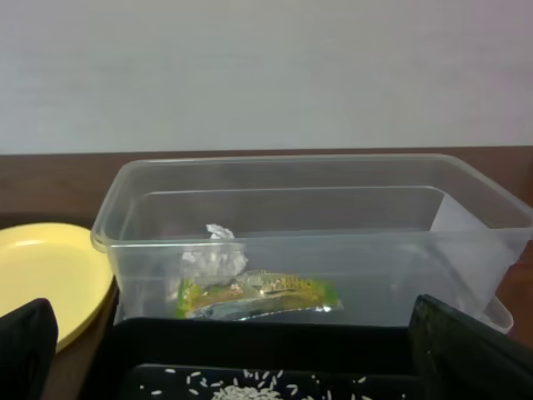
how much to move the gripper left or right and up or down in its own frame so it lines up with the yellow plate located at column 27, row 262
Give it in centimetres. Left: 20.5 cm and down: 14.1 cm
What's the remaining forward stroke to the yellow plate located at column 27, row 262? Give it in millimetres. 233 mm
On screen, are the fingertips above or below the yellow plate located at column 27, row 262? Below
